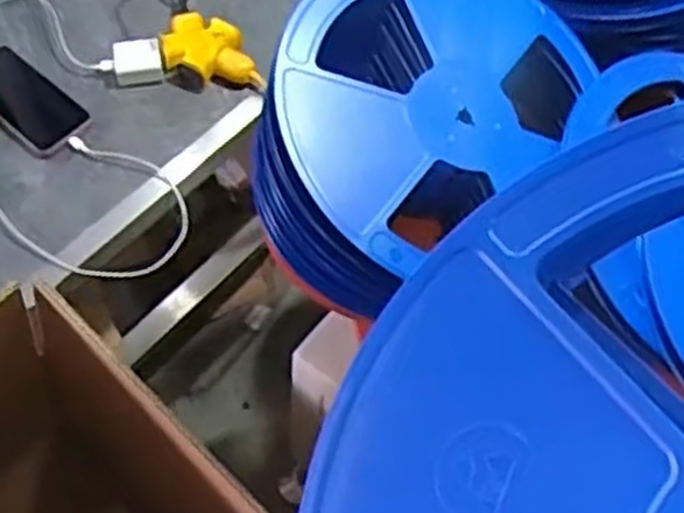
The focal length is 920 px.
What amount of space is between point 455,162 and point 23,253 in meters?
0.45

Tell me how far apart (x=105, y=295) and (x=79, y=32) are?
0.34 metres

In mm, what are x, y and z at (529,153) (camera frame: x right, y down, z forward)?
(156, -86, 769)

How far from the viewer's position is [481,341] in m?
0.33

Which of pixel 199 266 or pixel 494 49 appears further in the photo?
pixel 199 266

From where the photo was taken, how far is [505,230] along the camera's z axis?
32.5 cm

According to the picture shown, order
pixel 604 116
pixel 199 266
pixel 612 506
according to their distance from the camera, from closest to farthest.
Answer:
1. pixel 612 506
2. pixel 604 116
3. pixel 199 266

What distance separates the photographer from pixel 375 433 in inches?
12.68

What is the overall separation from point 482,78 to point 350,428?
52.1 centimetres

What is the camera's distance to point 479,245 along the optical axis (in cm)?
32.6

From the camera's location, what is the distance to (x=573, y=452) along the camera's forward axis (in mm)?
317

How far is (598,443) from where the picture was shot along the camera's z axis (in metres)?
0.32

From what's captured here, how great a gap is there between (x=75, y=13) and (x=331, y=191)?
0.56 metres

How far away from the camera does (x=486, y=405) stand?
323 mm

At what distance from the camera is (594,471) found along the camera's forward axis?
0.32m

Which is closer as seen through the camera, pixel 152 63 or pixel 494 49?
pixel 494 49

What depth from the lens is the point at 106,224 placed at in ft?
3.09

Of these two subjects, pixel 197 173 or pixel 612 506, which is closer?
pixel 612 506

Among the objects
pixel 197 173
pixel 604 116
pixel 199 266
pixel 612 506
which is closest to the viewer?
pixel 612 506

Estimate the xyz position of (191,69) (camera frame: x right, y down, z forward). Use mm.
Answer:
(-168, -209, 1018)

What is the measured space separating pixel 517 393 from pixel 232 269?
1055 mm

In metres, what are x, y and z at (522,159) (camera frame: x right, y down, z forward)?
(0.149, -0.080, 0.765)

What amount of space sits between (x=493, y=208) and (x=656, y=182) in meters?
0.06
